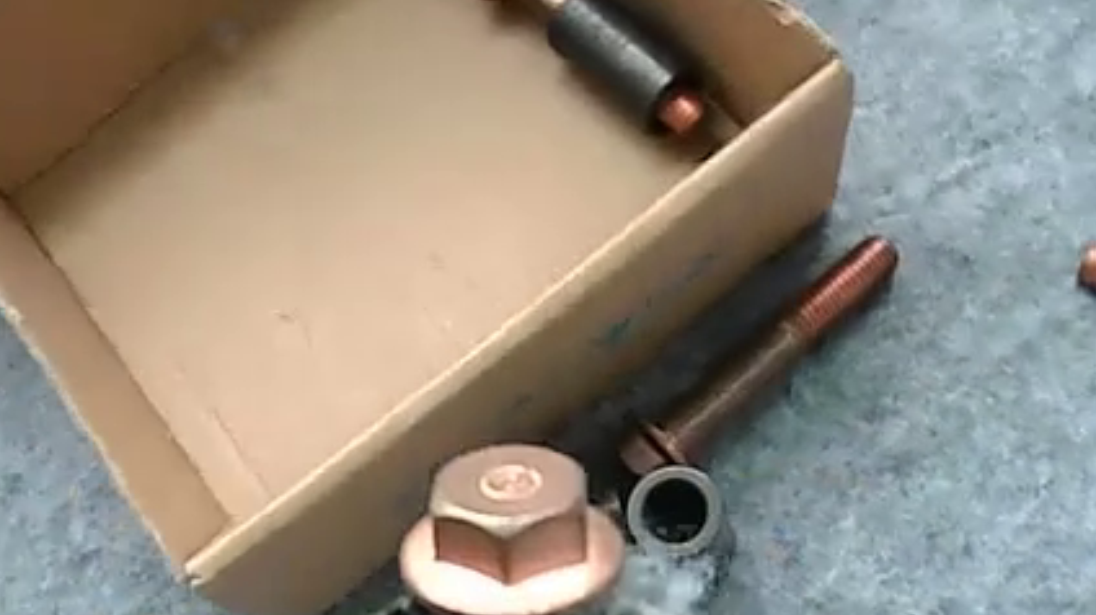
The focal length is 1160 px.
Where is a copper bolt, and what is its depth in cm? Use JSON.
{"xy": [678, 437], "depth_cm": 23.8}
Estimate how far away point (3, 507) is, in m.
0.28
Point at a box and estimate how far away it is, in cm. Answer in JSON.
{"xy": [316, 236], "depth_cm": 27.9}
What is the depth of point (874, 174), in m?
0.26
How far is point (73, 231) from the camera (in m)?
0.29
